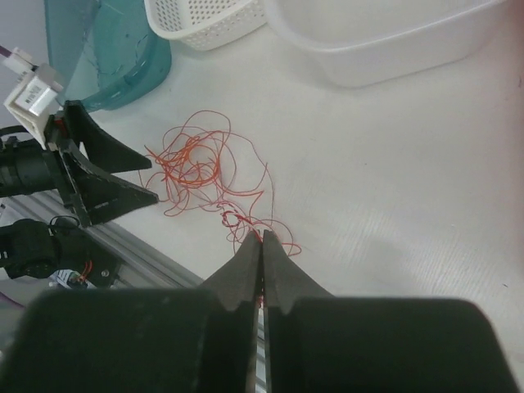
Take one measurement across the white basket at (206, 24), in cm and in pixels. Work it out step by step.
Physical span ≈ 18.2 cm
Opposite edges: (150, 25), (262, 25)
Span in pixels = 262 - 150 = 112 px
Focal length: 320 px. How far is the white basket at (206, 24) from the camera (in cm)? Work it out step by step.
Depth = focal length · physical span / span in pixels = 320 · 18.2 / 112 = 52.0 cm
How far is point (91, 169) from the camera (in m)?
0.325
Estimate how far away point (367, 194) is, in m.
0.438
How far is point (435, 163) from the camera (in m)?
0.412
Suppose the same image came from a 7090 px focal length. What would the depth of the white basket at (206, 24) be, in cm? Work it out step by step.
Depth = focal length · physical span / span in pixels = 7090 · 18.2 / 112 = 1152.1 cm
